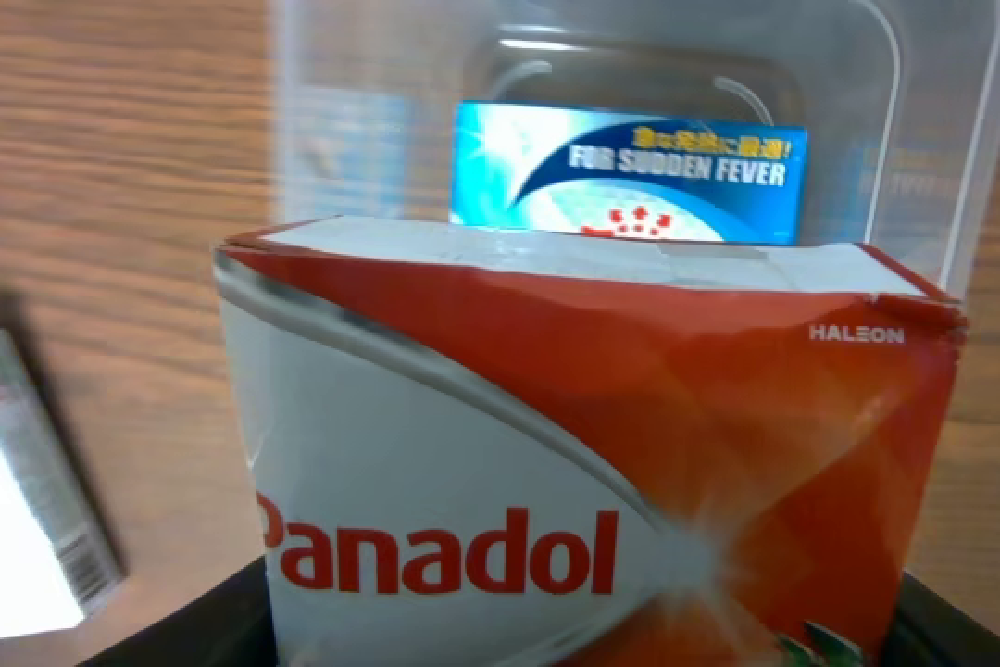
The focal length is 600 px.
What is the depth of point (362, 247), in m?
0.059
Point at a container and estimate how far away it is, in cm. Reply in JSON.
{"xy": [884, 73], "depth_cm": 19.4}
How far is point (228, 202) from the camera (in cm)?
21.9
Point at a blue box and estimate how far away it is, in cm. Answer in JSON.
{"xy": [591, 173], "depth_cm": 17.5}
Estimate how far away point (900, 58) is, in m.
0.192
